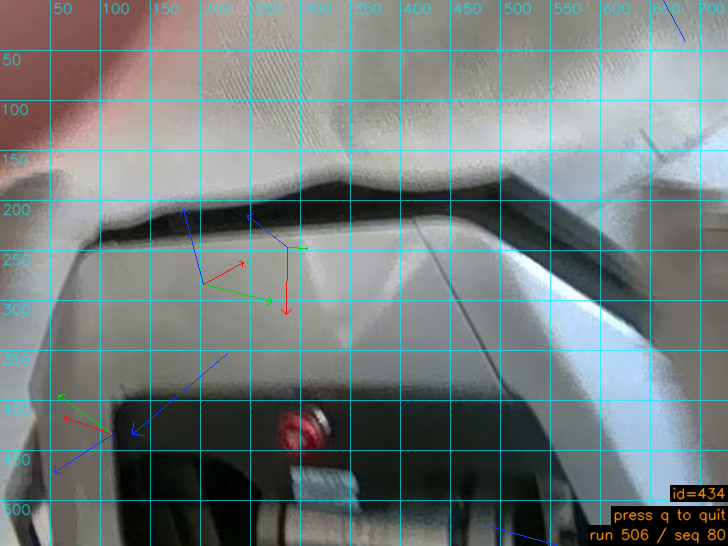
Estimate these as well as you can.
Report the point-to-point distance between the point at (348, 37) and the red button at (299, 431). 35.6 cm.
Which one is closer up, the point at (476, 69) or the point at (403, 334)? The point at (476, 69).
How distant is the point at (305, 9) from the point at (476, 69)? 3.3 cm.
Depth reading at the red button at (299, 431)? 49.6 cm.
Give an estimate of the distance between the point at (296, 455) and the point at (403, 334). 11.3 cm.
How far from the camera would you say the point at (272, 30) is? 16.7 cm.
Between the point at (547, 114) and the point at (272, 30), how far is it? 5.3 cm.
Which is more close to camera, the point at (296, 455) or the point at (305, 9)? The point at (305, 9).
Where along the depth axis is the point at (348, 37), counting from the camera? 16.6 cm.
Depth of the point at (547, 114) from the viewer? 16.7 cm.
